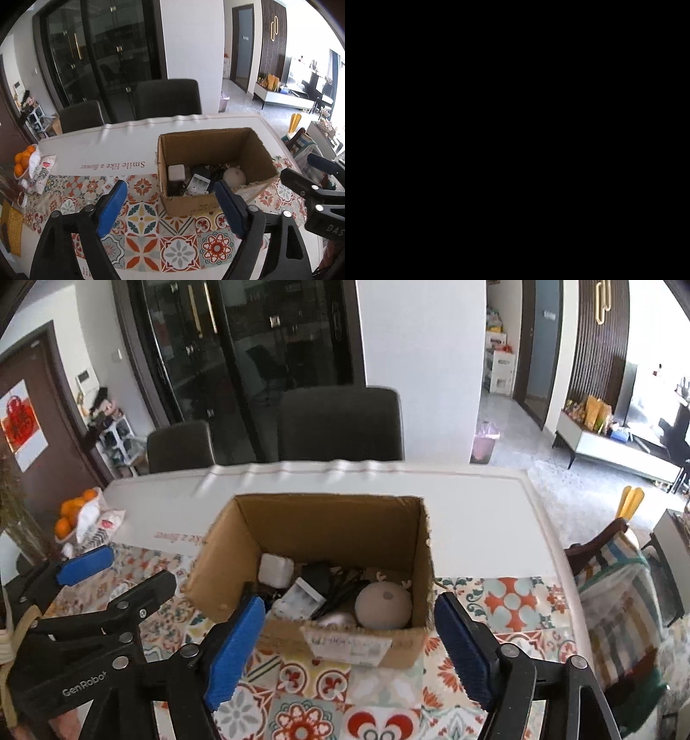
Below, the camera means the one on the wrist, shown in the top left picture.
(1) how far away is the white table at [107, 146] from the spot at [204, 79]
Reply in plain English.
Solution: The straight-line distance between the spot at [204, 79] and the white table at [107, 146] is 120.5 cm.
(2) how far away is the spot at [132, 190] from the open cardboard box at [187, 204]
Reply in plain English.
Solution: The straight-line distance between the open cardboard box at [187, 204] and the spot at [132, 190] is 20.4 cm.
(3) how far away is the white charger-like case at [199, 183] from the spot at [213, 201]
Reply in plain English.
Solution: The straight-line distance between the spot at [213, 201] and the white charger-like case at [199, 183] is 10.4 cm.
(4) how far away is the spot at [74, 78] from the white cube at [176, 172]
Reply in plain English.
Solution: The straight-line distance between the white cube at [176, 172] and the spot at [74, 78] is 175.3 cm.
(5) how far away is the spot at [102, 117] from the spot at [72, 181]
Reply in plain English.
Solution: The straight-line distance between the spot at [72, 181] and the spot at [102, 117] is 37.8 cm.
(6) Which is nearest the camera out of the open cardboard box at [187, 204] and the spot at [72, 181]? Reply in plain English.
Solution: Depth-wise, of the open cardboard box at [187, 204] and the spot at [72, 181], the nearer is the open cardboard box at [187, 204].
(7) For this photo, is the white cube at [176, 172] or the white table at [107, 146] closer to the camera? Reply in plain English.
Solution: Checking the white cube at [176, 172] against the white table at [107, 146], the one with less depth is the white cube.
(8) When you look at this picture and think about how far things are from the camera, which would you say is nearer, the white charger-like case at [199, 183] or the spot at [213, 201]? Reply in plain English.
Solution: In the depth comparison of the white charger-like case at [199, 183] and the spot at [213, 201], the closer one is the spot at [213, 201].
